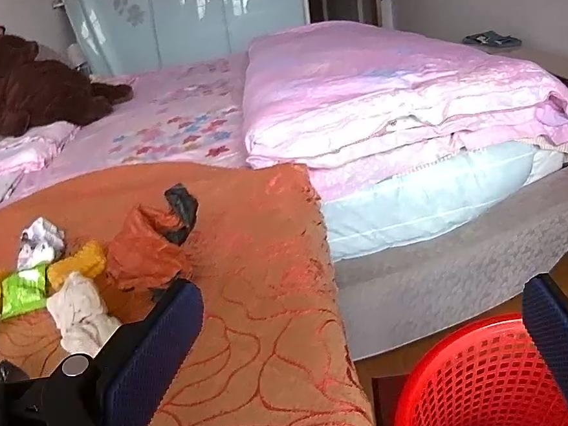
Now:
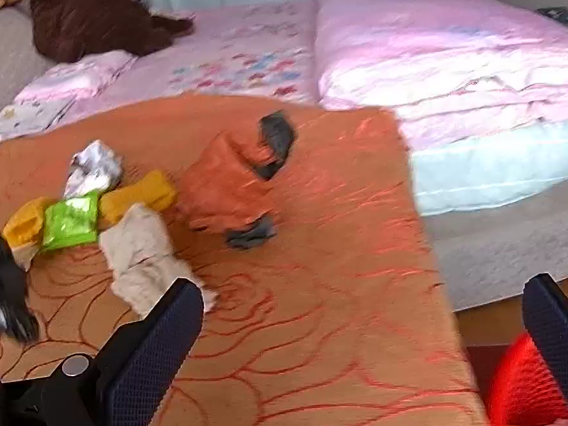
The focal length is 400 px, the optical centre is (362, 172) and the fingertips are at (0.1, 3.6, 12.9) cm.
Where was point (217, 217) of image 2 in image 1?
[140, 279]
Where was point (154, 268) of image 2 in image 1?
[91, 325]
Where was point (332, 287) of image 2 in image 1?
[239, 331]
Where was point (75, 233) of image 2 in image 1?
[28, 301]
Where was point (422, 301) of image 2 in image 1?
[316, 336]
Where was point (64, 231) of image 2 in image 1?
[19, 299]
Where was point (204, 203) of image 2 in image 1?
[128, 268]
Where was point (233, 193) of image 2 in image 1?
[151, 257]
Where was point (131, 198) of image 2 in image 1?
[72, 267]
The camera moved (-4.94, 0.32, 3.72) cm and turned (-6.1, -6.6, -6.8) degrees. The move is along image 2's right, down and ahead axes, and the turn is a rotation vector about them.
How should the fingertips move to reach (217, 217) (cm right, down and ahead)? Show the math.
Same point in image 1: (140, 279)
Lens distortion: too large to triangulate
Depth by eye ≈ 25.9 cm
Right of the camera ≈ -9.9 cm
Down from the camera ≈ 3.1 cm
Offset = (right, down, depth) - fingertips = (-9.9, 3.1, 25.9) - (0.1, 3.6, 12.9) = (-10.0, -0.5, 13.0) cm
Between the fingers? no
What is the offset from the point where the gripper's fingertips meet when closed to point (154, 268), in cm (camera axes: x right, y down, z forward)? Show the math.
Same point in image 1: (91, 325)
Lens distortion: too large to triangulate
Depth by eye ≈ 21.2 cm
Right of the camera ≈ -12.5 cm
Down from the camera ≈ 5.7 cm
Offset = (right, down, depth) - fingertips = (-12.5, 5.7, 21.2) - (0.1, 3.6, 12.9) = (-12.6, 2.1, 8.3) cm
Between the fingers? no
